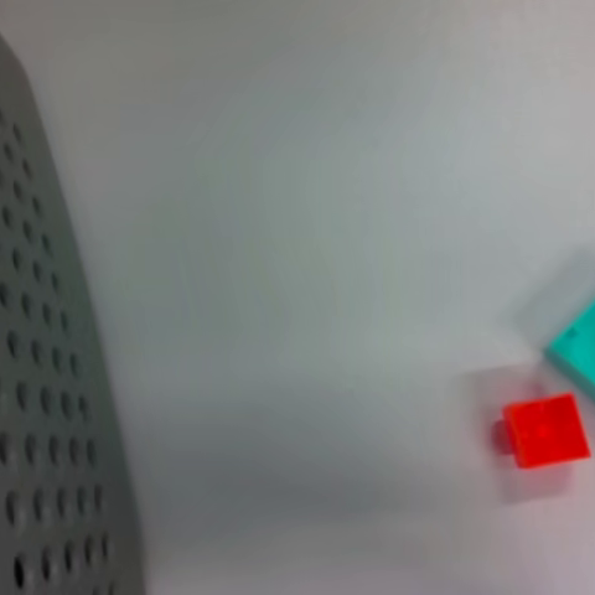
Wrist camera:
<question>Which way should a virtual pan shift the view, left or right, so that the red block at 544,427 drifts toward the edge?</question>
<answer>Left.</answer>
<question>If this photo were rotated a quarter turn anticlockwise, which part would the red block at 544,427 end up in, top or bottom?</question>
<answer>Top.</answer>
